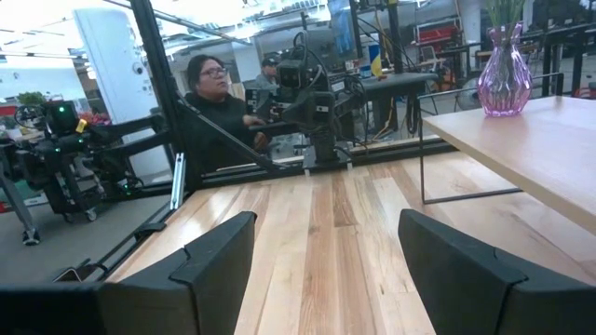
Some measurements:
In 3D, how far are the fingertips from the small purple vase?
Answer:
388 mm.
